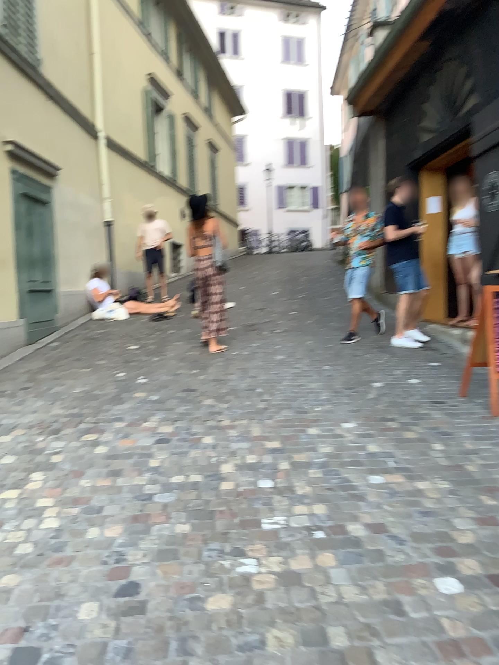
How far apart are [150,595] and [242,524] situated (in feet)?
1.89

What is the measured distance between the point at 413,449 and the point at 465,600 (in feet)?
4.41

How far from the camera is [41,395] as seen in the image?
4.45m

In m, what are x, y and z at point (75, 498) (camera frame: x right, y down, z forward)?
(-0.87, 0.87, 2.77)

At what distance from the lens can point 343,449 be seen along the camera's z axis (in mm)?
3336

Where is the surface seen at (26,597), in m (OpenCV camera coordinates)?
(-0.83, 1.01, 2.06)

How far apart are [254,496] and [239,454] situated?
20.6 inches

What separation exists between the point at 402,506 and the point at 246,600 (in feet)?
3.22

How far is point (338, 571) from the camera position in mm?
2186

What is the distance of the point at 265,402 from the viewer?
428cm

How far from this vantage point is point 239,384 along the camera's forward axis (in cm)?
476

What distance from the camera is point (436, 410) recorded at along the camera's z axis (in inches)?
158

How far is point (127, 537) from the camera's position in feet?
7.99

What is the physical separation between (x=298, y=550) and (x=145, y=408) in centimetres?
209

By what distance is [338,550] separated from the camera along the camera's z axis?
2.32 m

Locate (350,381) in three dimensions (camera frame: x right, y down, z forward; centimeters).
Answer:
(89, 49, 479)

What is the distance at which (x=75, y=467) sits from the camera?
3.11 metres

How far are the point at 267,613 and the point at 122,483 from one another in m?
1.23
